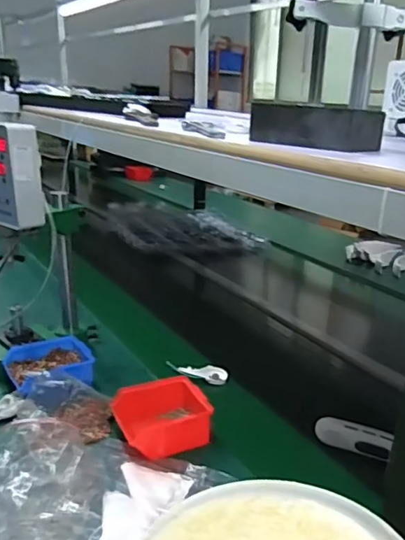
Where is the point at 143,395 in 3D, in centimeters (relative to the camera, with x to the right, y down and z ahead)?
(-9.7, 21.6, 88.6)

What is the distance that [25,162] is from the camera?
0.88 metres

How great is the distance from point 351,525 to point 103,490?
38.9cm

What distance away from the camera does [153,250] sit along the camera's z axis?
1954 mm

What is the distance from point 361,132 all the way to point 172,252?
4.149 ft

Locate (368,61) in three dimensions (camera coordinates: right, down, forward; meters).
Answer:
(0.211, -0.257, 0.672)

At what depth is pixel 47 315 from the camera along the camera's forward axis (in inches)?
46.43

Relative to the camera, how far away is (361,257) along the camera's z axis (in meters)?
1.90

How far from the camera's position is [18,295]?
44.45 inches

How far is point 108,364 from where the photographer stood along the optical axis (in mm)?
1109

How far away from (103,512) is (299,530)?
0.33 metres

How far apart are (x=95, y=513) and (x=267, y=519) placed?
1.004 feet

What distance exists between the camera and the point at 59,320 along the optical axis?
3.899 feet

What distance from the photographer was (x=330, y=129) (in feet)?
2.15

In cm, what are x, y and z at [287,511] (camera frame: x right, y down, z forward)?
(7.6, 21.5, 44.0)

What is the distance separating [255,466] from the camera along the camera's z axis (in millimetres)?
990
